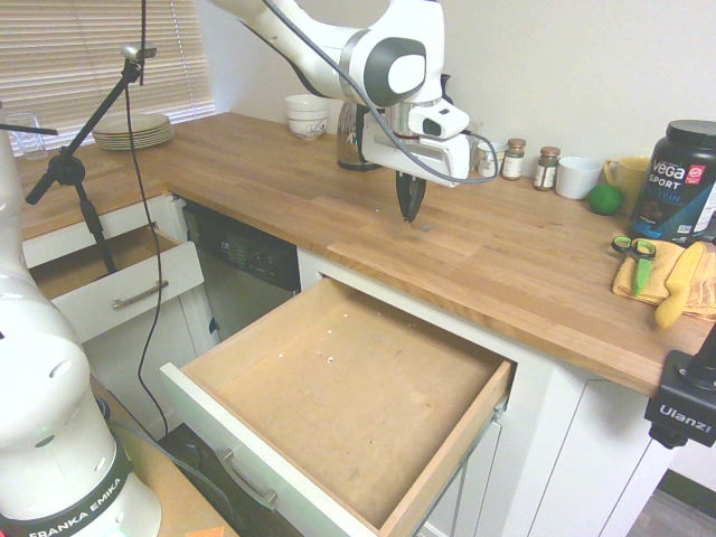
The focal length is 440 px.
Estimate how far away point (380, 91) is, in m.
0.560
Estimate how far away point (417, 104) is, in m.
0.639
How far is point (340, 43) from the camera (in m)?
0.571
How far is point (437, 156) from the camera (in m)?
0.675
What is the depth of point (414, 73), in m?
0.574
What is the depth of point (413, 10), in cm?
56.8
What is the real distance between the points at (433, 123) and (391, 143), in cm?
10.8
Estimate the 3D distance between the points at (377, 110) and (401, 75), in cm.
17.0
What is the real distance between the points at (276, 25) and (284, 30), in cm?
1.5
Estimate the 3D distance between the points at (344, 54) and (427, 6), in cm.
12.9
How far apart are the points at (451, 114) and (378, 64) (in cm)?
15.5
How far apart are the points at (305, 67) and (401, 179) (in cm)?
24.3
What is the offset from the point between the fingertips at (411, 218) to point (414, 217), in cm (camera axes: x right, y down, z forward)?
0.5, -0.1, -1.2
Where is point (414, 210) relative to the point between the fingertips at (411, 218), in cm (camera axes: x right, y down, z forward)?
0.3, -1.1, -2.6
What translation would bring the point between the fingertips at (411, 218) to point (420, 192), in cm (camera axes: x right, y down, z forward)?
1.0, -3.9, -4.5
